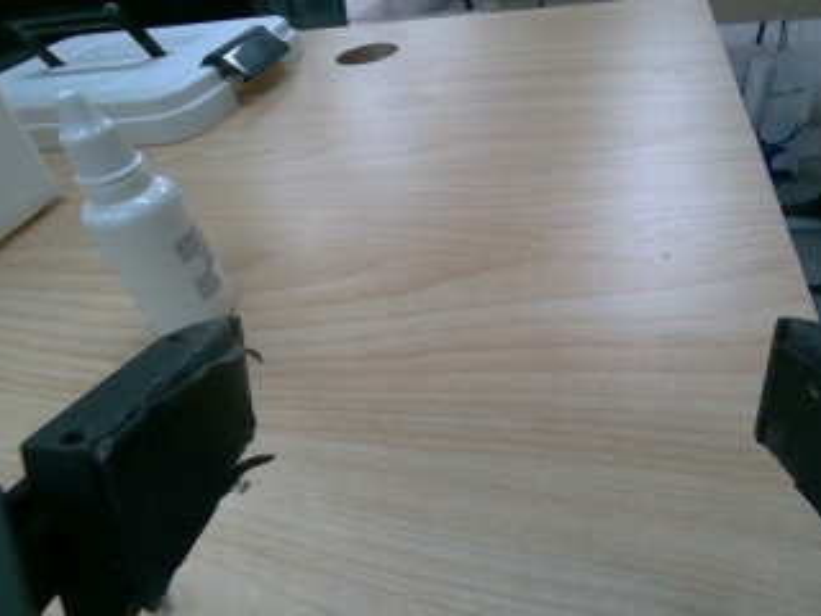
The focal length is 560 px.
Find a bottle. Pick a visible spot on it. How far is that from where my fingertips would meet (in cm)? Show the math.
Where the fingertips would meet: pixel (502, 340), depth ≈ 11.2 cm
Bottle: pixel (139, 224), depth ≈ 16.8 cm
Ahead = object depth - fingertip depth = 16.8 - 11.2 = 5.6 cm
Right of the fingertips ≈ -10.5 cm
Down from the fingertips ≈ -3.2 cm
Total distance = √(ahead² + right² + down²) = √(5.6² + (-10.5)² + (-3.2)²) = 12.3 cm
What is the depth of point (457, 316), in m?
0.185
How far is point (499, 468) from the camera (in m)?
0.140
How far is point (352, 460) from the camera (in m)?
0.148
